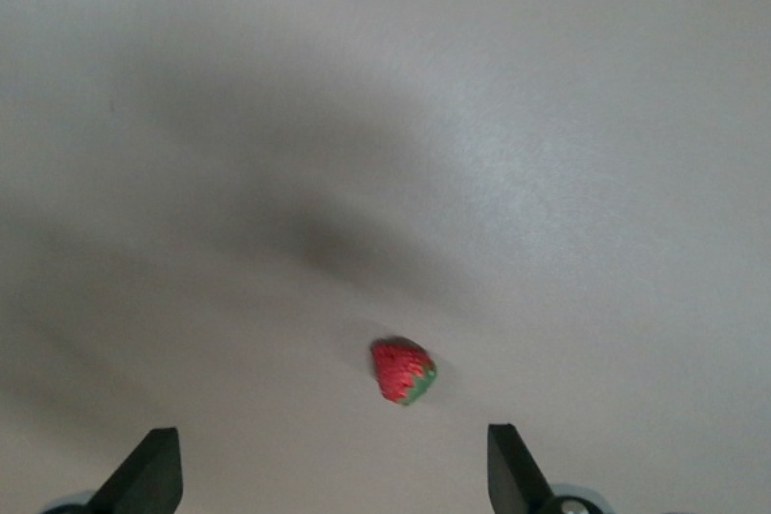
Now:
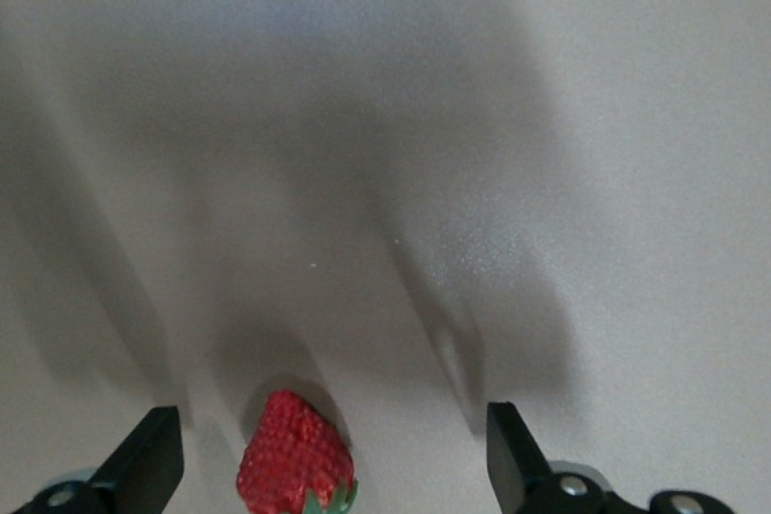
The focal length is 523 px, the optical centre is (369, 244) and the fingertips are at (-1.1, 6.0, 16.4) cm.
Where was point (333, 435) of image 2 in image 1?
[410, 349]
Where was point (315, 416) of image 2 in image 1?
[396, 347]
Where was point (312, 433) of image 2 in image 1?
[400, 353]
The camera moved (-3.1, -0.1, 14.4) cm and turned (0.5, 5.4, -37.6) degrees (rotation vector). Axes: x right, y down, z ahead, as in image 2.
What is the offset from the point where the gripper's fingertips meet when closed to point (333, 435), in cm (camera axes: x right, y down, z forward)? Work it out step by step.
Match in image 1: (410, 349)
Lens distortion: small
With the camera's turn undone = (410, 349) rotated by (-0.5, -5.4, 37.6) degrees = (290, 341)
Disparity in y = 341 - 435 = -94 px
Pixels from centre = 341 - 244 = 97 px
Depth = (focal length · move down - pixels from centre · move ahead) / disparity = (523 · (-0.1) - 97 · 14.4) / (-94) = (-52.3 - 1396.8) / (-94) = -1449.1 / (-94) = 15.4 cm
Right of the camera = (x - centre x) · depth / focal length = (333 - 369) · 15.4 / 523 = -1.1 cm
Down from the camera = (y - centre y) · depth / focal length = (435 - 244) · 15.4 / 523 = 5.6 cm
Offset = (right, down, depth) - fingertips = (-1.1, 5.6, 15.4) - (-1.1, 6.0, 16.4) = (0.0, -0.4, -1.0) cm
Between the fingers? yes
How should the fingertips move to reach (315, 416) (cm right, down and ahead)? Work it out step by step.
Match in image 1: (396, 347)
Lens distortion: small
With the camera's turn undone = (396, 347) rotated by (-0.5, -5.4, 37.6) degrees = (280, 331)
Disparity in y = 331 - 416 = -85 px
Pixels from centre = 331 - 244 = 87 px
Depth = (focal length · move down - pixels from centre · move ahead) / disparity = (523 · (-0.1) - 87 · 14.4) / (-85) = (-52.3 - 1252.8) / (-85) = -1305.1 / (-85) = 15.4 cm
Right of the camera = (x - centre x) · depth / focal length = (315 - 369) · 15.4 / 523 = -1.6 cm
Down from the camera = (y - centre y) · depth / focal length = (416 - 244) · 15.4 / 523 = 5.1 cm
Offset = (right, down, depth) - fingertips = (-1.6, 5.1, 15.4) - (-1.1, 6.0, 16.4) = (-0.5, -0.9, -1.0) cm
Between the fingers? maybe
